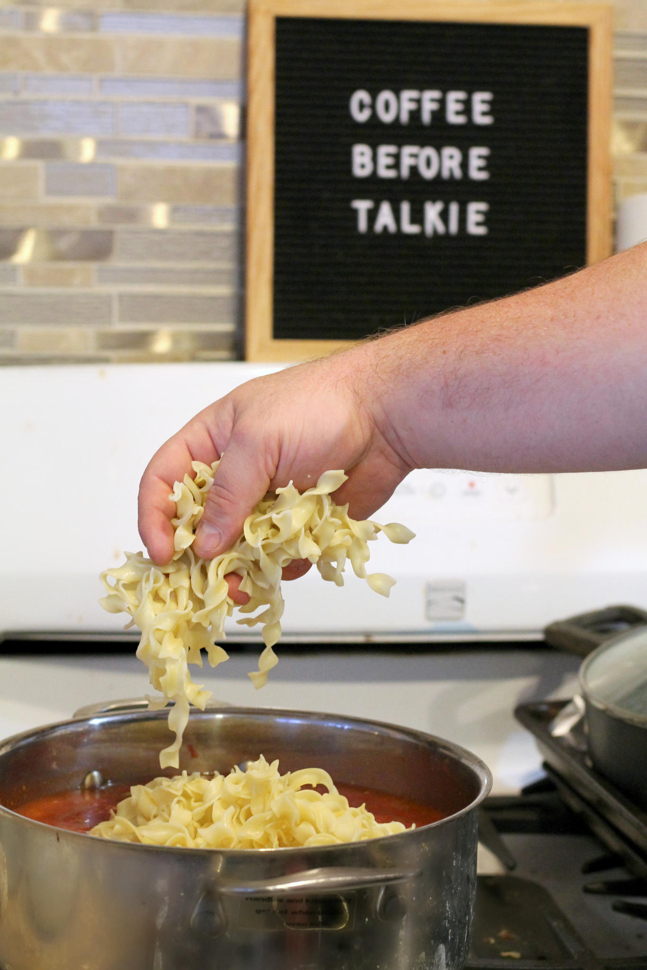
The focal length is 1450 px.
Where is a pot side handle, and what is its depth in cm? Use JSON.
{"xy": [318, 882], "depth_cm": 58.2}
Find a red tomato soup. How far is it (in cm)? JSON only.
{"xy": [108, 798], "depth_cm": 77.7}
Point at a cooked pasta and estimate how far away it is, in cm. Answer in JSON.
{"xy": [241, 813], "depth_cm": 71.5}
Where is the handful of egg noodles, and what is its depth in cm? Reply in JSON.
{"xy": [204, 587], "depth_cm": 72.5}
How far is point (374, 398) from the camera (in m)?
0.711
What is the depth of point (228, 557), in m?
0.718
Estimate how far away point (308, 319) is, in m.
1.143
